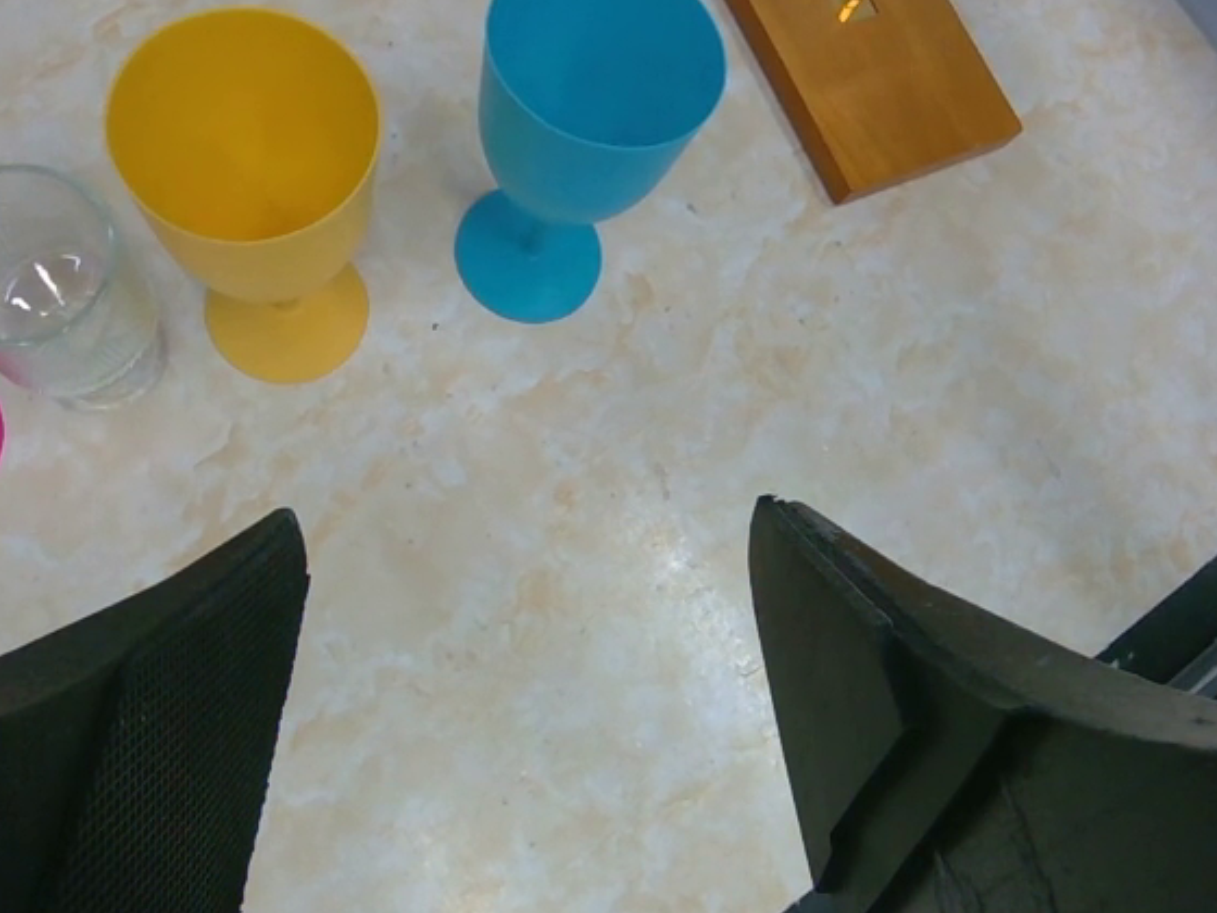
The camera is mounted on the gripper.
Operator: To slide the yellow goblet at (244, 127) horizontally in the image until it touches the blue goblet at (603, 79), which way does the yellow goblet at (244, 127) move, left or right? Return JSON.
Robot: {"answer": "right"}
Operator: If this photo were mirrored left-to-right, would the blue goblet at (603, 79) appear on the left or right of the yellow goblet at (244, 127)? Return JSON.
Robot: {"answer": "left"}
